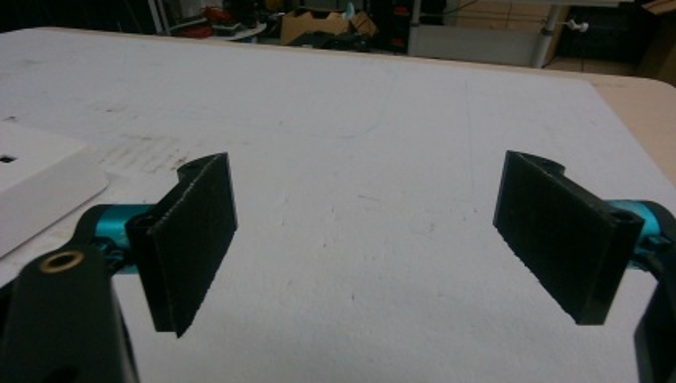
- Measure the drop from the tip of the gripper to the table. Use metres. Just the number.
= 0.054
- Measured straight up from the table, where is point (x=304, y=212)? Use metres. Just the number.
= 0.000
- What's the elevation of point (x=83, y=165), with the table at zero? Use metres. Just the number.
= 0.022
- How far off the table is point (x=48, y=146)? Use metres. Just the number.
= 0.031
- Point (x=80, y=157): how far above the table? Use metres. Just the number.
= 0.027
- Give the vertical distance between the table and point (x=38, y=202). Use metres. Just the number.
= 0.017
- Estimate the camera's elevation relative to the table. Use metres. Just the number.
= 0.128
